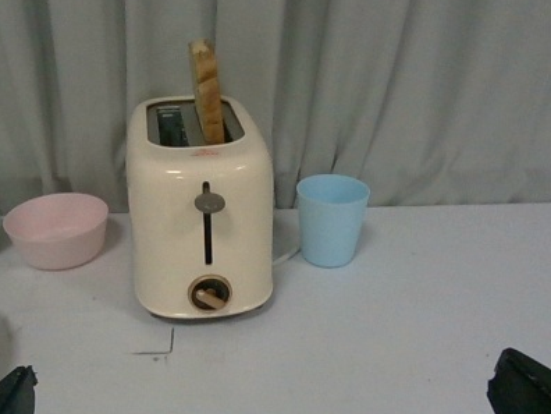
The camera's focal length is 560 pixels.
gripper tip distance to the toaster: 14 inches
